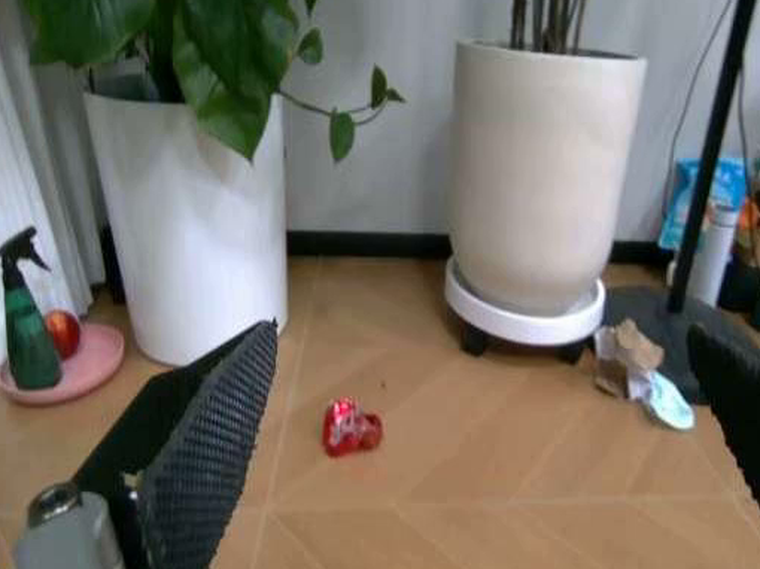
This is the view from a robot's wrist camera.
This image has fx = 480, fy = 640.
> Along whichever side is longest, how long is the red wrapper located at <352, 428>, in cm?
11.0 cm
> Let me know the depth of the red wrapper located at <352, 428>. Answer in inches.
34.1 in
